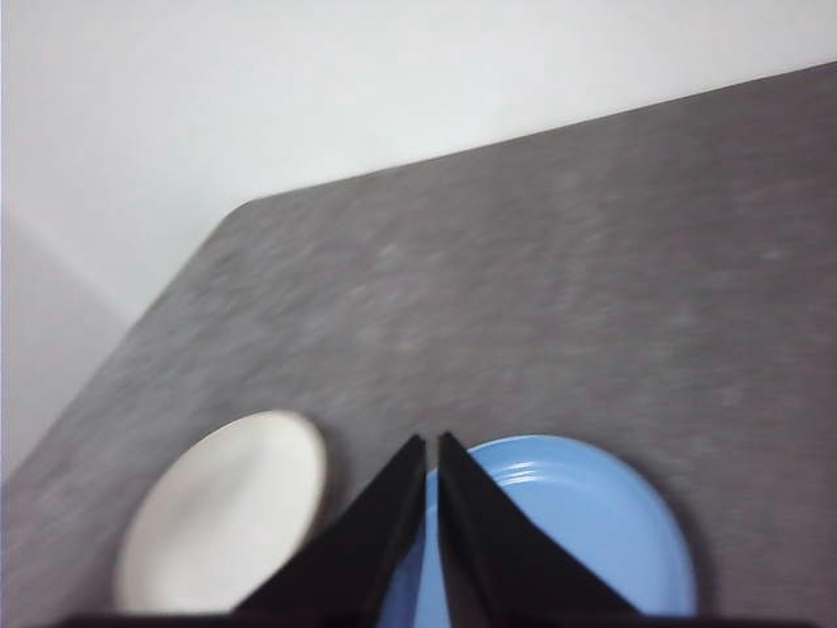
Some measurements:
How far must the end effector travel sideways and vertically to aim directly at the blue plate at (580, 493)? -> right: 3.9 inches and down: 7.1 inches
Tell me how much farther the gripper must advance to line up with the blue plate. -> about 8.5 inches
